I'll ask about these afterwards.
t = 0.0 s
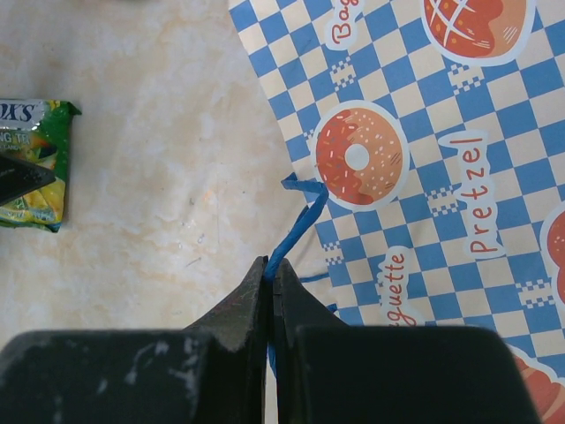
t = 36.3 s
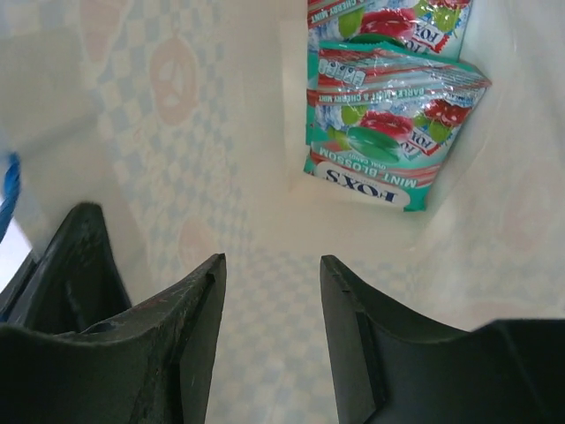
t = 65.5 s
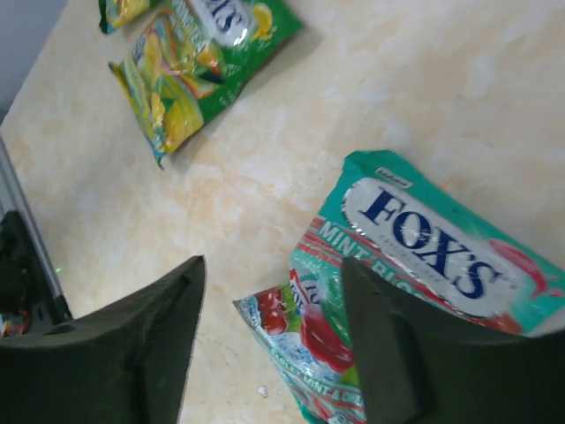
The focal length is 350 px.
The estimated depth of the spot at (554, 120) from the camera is 18.0 centimetres.
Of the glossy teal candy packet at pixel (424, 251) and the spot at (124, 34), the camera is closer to the glossy teal candy packet at pixel (424, 251).
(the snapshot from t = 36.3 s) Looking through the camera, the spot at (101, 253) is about 16.0 centimetres away.
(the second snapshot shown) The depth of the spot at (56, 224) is 14.7 centimetres.
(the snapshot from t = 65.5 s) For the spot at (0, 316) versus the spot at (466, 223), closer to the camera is the spot at (466, 223).
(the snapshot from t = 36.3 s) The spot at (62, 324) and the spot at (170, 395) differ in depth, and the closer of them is the spot at (170, 395).
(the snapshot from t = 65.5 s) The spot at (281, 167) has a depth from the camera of 26.1 centimetres.
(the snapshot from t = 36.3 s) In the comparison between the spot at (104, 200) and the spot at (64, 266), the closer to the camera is the spot at (64, 266).
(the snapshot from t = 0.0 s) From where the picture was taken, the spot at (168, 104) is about 35.2 centimetres away.
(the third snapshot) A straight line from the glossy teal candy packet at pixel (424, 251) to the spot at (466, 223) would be 2.7 centimetres long.
